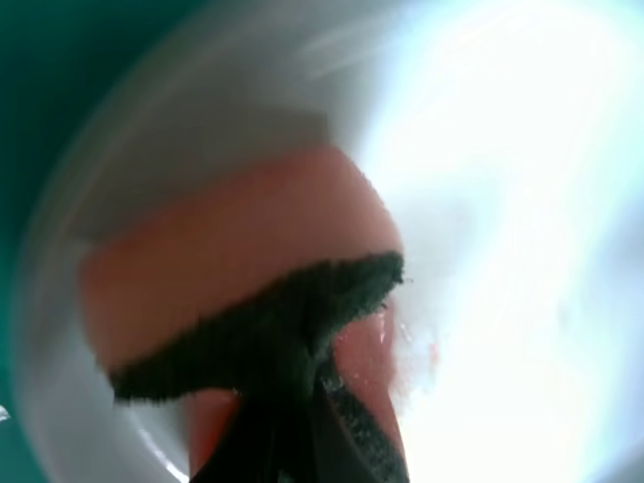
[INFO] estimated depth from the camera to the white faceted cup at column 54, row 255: No white faceted cup in view.
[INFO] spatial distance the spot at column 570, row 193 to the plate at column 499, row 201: 0.6 inches.
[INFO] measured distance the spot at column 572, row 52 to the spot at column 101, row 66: 3.4 inches.
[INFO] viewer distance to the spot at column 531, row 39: 3.2 inches.
